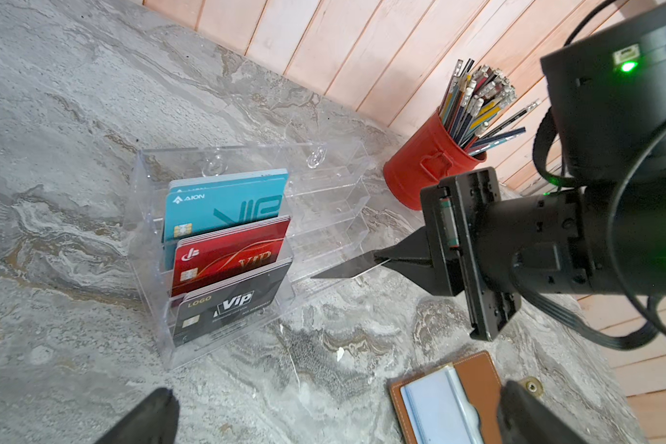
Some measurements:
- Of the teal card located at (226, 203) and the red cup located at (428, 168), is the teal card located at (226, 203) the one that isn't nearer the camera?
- No.
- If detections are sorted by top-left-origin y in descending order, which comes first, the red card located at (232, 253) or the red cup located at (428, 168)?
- The red card.
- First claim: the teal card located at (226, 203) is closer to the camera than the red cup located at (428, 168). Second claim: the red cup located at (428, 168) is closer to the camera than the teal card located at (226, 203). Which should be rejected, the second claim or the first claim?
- The second claim.
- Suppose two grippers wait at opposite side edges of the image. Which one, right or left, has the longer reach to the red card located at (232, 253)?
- Right.
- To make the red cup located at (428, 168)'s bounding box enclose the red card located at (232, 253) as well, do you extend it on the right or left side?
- Left.
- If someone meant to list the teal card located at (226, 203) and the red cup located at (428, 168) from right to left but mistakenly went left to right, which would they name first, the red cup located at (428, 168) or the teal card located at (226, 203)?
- The teal card.
